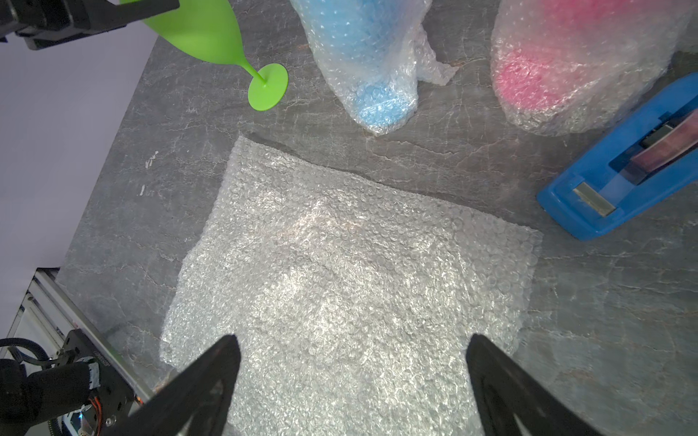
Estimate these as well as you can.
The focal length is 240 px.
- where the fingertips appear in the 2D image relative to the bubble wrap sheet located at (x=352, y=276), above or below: below
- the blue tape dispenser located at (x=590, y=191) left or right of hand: right
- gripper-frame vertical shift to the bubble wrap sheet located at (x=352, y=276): down by 9.2 centimetres
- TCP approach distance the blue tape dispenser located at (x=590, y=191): 10.3 centimetres
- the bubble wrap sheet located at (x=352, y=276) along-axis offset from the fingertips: 15.1 centimetres
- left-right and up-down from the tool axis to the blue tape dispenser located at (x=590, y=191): right by 17.2 centimetres, then up by 2.1 centimetres
